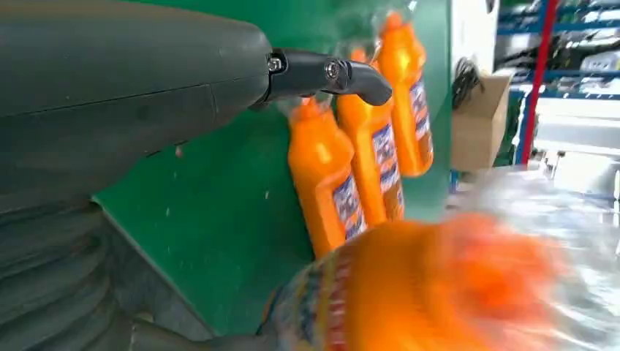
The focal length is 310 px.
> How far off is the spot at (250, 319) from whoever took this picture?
around 35.9 cm
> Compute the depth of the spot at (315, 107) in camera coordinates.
around 31.4 cm
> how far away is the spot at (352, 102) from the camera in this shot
around 38.6 cm
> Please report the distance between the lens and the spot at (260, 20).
around 29.7 cm
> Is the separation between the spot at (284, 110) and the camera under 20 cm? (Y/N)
N
